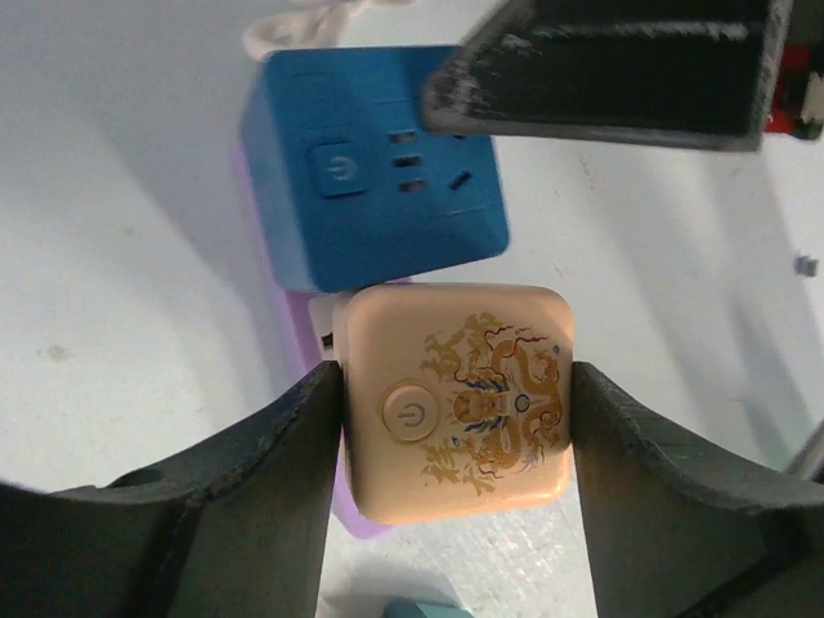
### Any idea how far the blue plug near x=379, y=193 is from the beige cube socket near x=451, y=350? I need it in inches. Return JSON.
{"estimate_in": 2}

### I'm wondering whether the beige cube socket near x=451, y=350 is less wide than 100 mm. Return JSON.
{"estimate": true}

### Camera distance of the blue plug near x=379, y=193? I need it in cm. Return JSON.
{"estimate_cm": 14}

